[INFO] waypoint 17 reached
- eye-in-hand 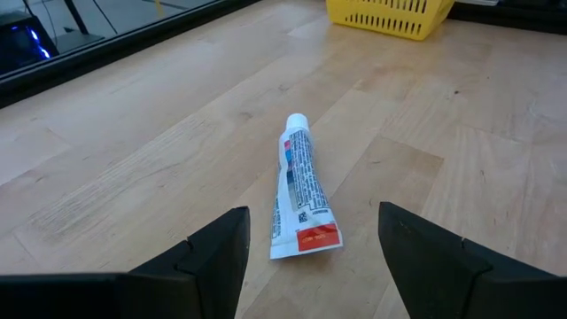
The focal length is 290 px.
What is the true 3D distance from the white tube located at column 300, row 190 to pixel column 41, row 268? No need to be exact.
5 in
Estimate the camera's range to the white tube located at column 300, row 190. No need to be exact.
6 in
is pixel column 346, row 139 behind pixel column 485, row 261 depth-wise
yes
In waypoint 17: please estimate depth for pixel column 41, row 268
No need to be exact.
6 in
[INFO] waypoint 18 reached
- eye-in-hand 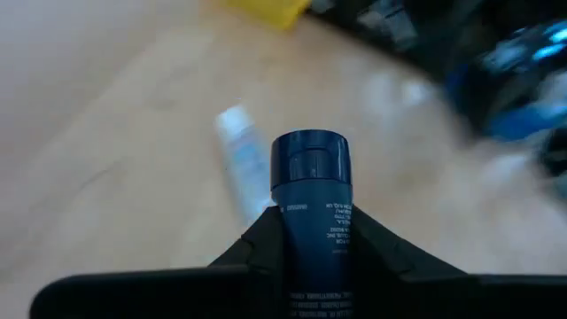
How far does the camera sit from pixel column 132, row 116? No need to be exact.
8 in
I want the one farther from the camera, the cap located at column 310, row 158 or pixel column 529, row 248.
pixel column 529, row 248
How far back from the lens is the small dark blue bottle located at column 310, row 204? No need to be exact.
3 in
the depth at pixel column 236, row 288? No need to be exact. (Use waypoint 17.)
3 in
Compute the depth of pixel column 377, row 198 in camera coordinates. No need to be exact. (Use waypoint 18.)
10 in
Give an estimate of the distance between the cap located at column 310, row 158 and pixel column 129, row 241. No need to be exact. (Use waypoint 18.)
5 in
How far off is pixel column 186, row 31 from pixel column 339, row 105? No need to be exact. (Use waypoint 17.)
10 in
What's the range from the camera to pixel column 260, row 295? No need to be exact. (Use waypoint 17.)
5 in
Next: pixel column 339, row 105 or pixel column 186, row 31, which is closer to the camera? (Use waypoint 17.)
pixel column 339, row 105
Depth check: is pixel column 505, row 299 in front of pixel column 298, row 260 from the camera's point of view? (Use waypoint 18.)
yes
